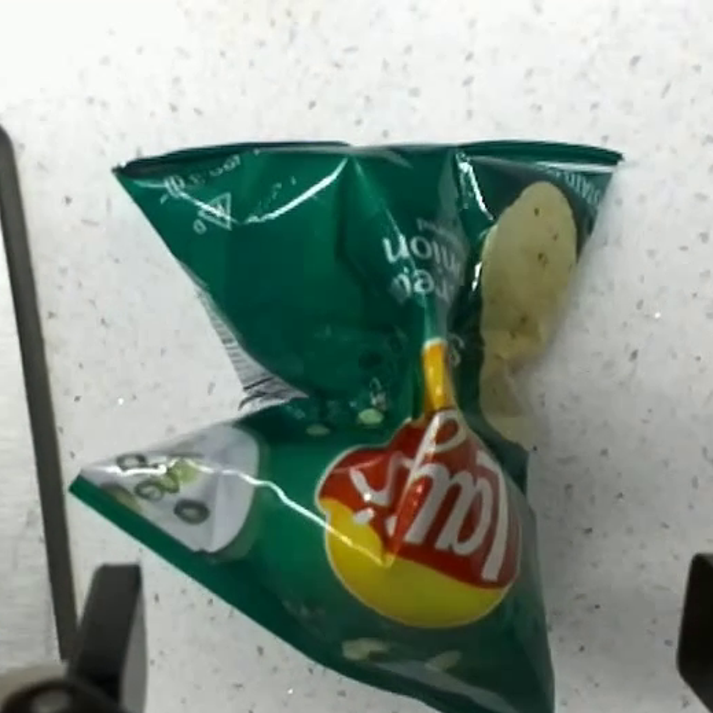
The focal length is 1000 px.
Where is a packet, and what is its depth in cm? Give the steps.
Position in the image: (326, 316)
Edges: (306, 656), (368, 146)
Size in pixels = √((368 − 306)² + (656 − 146)²) = 514 px
Physical size ≈ 10.8 cm
Depth = focal length × physical size ÷ size in pixels = 1000 × 10.8 ÷ 514 = 21.0 cm
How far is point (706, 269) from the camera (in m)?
0.267
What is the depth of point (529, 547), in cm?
21.5
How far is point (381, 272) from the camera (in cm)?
20.9
